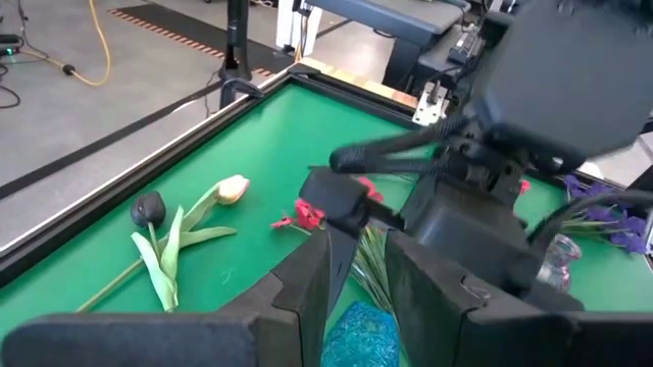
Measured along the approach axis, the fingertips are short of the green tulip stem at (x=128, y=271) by 182 millimetres.
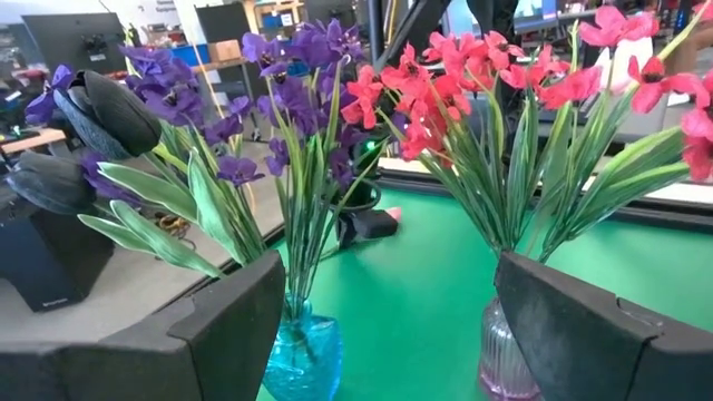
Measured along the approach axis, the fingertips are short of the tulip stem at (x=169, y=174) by 126 millimetres.
